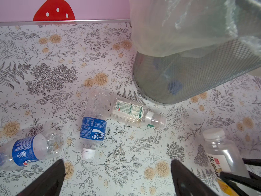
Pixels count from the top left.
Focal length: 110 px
Input: What's the camera depth reading for the Pocari Sweat bottle @ 92,129?
Output: 0.247 m.
Input: What's the camera depth reading for the spot at pixel 116,89?
Output: 0.364 m.
Input: What's the camera depth reading for the blue-capped bottle @ 22,151?
Output: 0.208 m.
Input: What's the camera depth reading for the spot at pixel 19,73?
Output: 0.310 m.
Input: What's the camera depth reading for the spot at pixel 234,16?
Output: 0.115 m.
